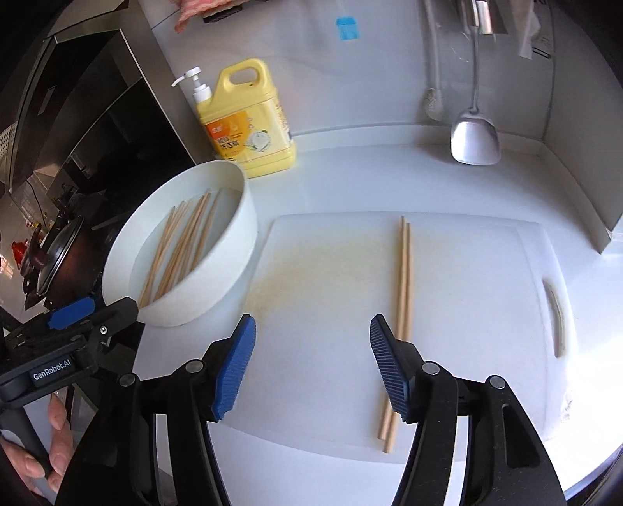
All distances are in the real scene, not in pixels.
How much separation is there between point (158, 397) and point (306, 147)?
1.536 feet

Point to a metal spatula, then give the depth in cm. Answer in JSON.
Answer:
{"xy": [473, 136], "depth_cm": 27.7}

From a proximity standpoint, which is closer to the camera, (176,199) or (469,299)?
(469,299)

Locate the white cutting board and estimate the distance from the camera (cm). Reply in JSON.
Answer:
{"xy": [331, 296], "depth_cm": 24.1}

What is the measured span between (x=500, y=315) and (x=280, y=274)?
244 millimetres

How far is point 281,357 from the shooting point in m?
0.218

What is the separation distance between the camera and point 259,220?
13.84 inches

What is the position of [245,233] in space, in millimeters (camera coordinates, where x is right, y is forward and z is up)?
(-81, 276, 38)

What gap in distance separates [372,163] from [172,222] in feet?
1.211

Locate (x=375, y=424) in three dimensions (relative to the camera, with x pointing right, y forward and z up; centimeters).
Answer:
(5.2, 16.3, -13.2)

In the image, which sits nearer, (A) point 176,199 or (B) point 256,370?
(B) point 256,370

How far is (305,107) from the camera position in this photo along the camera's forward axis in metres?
0.374

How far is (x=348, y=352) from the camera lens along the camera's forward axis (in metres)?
0.205

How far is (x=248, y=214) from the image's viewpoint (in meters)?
0.278

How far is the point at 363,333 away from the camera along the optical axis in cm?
21.2

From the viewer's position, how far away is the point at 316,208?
335 mm

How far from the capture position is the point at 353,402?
17.9 centimetres

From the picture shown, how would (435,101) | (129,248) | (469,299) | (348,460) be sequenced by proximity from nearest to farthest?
(348,460), (469,299), (435,101), (129,248)

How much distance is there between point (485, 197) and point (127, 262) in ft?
1.969
